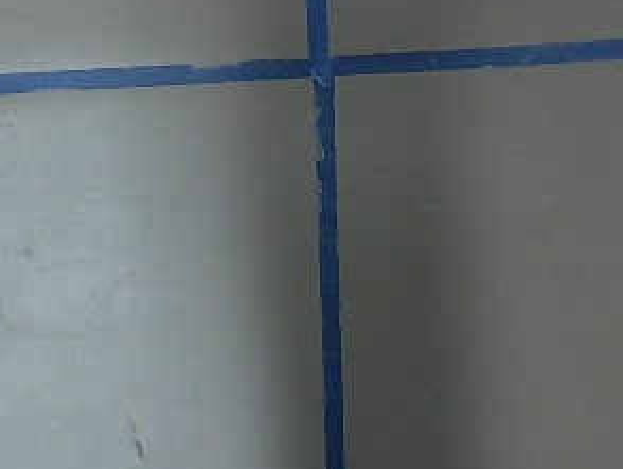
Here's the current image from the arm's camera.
how far away is the spot at pixel (509, 450) from the camera in this shot
1: 549 millimetres
2: 358 millimetres
3: 1287 millimetres
4: 840 millimetres
1: 549 millimetres

I'd like the distance from the camera to the spot at pixel (414, 467).
1: 2175 millimetres
2: 863 millimetres
3: 544 millimetres
4: 1370 millimetres
3: 544 millimetres

How far away does the spot at pixel (113, 353) sit from the point where this was shot?
1: 742 millimetres
2: 506 millimetres
3: 346 millimetres
2: 506 millimetres

distance from camera to the spot at pixel (518, 448)?
1: 549 millimetres
2: 122 millimetres
3: 259 millimetres
1: 549 millimetres

From where this photo was taken, how far away is the spot at pixel (168, 395)?
1: 516 millimetres
2: 907 millimetres
3: 1596 millimetres
4: 293 millimetres
1: 516 millimetres

How far from the camera would you say the spot at pixel (568, 421) is?
1: 549 millimetres
2: 255 millimetres
1: 549 millimetres

Quick one: depth of the spot at pixel (594, 351)?
1: 308 millimetres
2: 541 millimetres
2: 541 millimetres

